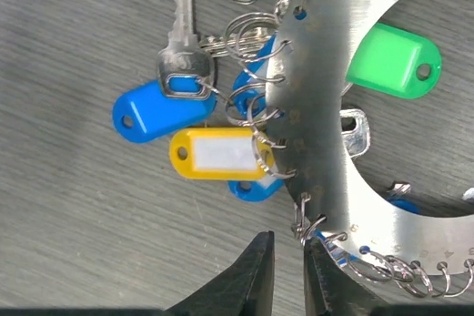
How much distance separates the camera from the blue-tagged key at column 151, row 115 (centimeters)?
roughly 16.3 centimetres
I'm curious how wide the yellow tag at column 210, row 151 is. Answer in centimeters.
roughly 2.1 centimetres
Does the green tag at column 395, row 67 measure less than 4 centimetres from side to side? Yes or no?
yes
how long is the green tag at column 395, row 67
Answer in centimeters.
roughly 3.2 centimetres
